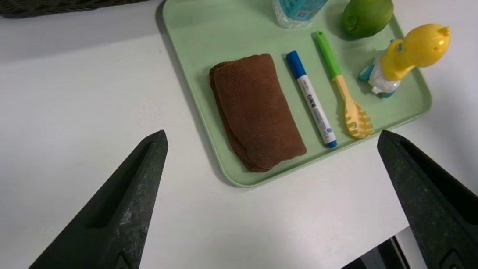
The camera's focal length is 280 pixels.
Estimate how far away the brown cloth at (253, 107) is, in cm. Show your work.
True size ~ 12.8 cm
Opposite edges: (235, 60), (275, 165)
Apparent size = sqrt((275 - 235)**2 + (165 - 60)**2) = 112 px
Distance = focal length * true size / apparent size = 280 * 12.8 / 112 = 32.0 cm
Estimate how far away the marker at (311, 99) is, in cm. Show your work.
True size ~ 14.4 cm
Opposite edges: (290, 53), (333, 147)
Apparent size = sqrt((333 - 290)**2 + (147 - 53)**2) = 103 px
Distance = focal length * true size / apparent size = 280 * 14.4 / 103 = 39.1 cm
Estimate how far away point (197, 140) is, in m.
0.349
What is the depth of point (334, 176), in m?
0.395
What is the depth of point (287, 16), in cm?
39.5
